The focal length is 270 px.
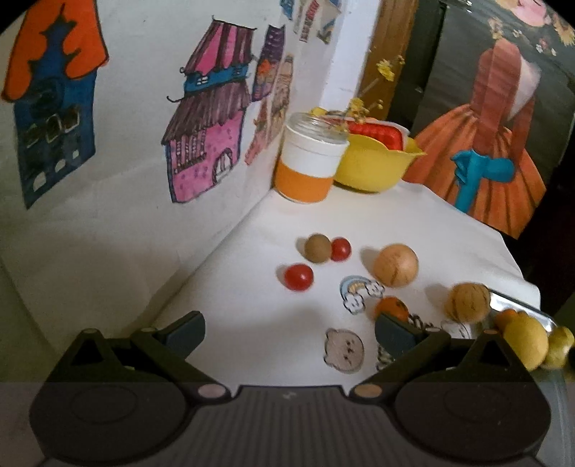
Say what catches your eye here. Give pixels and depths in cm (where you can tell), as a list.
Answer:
- small orange (392,308)
- orange-banded glass jar (309,161)
- white table (413,222): 39.7 cm
- yellow bowl (374,165): 37.1 cm
- painted figure panel (496,143): 60.7 cm
- brown kiwi (317,248): 25.5 cm

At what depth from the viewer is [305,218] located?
324mm

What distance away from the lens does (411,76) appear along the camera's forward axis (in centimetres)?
58.5

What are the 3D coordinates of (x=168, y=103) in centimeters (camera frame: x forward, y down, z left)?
(10.4, -7.0, 5.8)

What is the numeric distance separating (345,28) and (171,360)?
618 mm

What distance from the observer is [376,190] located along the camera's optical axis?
16.78 inches

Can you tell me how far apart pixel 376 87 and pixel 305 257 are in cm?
43.6

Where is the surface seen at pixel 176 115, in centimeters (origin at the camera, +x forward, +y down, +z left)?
(11.3, -6.7, 5.7)

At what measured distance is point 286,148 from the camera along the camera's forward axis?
318mm

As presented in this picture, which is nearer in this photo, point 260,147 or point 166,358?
point 166,358

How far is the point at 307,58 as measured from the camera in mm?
289

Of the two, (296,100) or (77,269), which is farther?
(296,100)

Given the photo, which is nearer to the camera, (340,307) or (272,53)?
(272,53)

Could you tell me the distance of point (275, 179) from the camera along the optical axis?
1.159 ft

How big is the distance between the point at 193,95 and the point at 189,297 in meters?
0.143

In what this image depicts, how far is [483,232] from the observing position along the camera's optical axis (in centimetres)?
46.1

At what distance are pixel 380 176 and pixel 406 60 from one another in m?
0.488

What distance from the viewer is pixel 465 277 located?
0.309 meters
